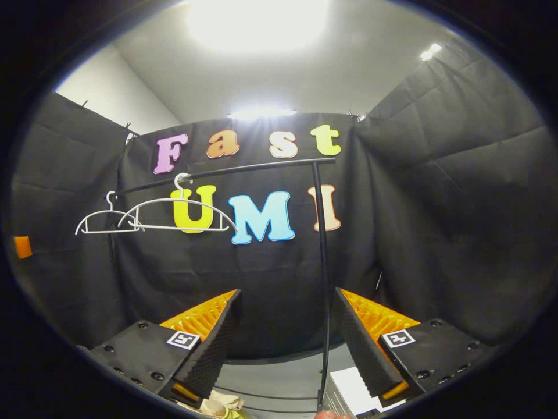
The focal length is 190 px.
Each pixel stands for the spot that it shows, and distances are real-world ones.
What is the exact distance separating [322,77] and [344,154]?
1883 millimetres

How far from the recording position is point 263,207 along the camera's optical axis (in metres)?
1.073

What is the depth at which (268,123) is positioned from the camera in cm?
120.8

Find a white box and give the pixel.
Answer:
[347,396]

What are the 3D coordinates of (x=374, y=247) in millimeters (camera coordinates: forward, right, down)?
(1007, 581, 258)

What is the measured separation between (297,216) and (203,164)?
710 mm

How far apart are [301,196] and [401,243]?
25.59 inches

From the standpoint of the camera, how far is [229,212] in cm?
106.0

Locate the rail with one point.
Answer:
(240,168)

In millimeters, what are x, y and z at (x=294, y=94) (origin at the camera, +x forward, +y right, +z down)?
(2355, 220, -2011)

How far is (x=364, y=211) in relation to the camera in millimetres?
1054

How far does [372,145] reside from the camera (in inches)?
41.04

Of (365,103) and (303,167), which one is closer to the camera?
(303,167)

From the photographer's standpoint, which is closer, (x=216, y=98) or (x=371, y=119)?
(x=371, y=119)

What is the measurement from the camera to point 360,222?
3.450 feet

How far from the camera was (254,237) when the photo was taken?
103.9cm

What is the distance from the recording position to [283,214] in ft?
3.504

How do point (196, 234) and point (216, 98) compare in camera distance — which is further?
point (216, 98)

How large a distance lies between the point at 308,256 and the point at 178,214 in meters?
0.849
